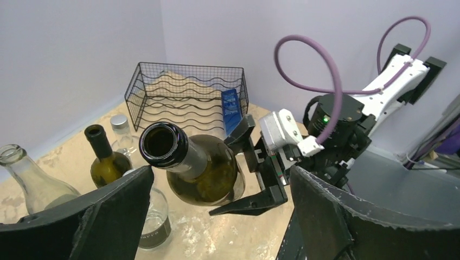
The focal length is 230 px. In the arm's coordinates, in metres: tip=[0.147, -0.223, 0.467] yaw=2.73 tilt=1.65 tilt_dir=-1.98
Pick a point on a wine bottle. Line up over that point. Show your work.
Wine bottle: at (197, 159)
Spot straight below the gripper: below the picture
Gap right in the picture: about -0.018 m
Gap up in the picture: about 0.023 m
Picture right, in the arm's axes = (cos(yaw), sin(yaw)) = (cos(2.73), sin(2.73)) = (-0.916, 0.400)
Picture up, in the arm's axes = (-sin(yaw), cos(yaw)) = (-0.400, -0.916)
Move = gap right * picture right + gap up * picture up = -0.018 * (-0.916, 0.400) + 0.023 * (-0.400, -0.916) = (0.007, -0.028) m
Target = tip + move = (0.147, -0.223) + (0.007, -0.028) = (0.154, -0.251) m
Distance to move = sqrt(0.007^2 + (-0.028)^2) = 0.029 m
Lined up to begin with (within 0.02 m)? 0.029 >= 0.02, so no
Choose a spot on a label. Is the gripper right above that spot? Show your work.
Label: at (152, 239)
Spot straight below the gripper: below the picture
Gap right in the picture: about -0.119 m
Gap up in the picture: about 0.100 m
Picture right, in the arm's axes = (cos(yaw), sin(yaw)) = (cos(2.73), sin(2.73)) = (-0.916, 0.400)
Picture up, in the arm's axes = (-sin(yaw), cos(yaw)) = (-0.400, -0.916)
Move = gap right * picture right + gap up * picture up = -0.119 * (-0.916, 0.400) + 0.100 * (-0.400, -0.916) = (0.069, -0.139) m
Target = tip + move = (0.147, -0.223) + (0.069, -0.139) = (0.216, -0.362) m
Distance to move = sqrt(0.069^2 + (-0.139)^2) = 0.155 m
Lined up (within 0.02 m)? 0.155 >= 0.02, so no
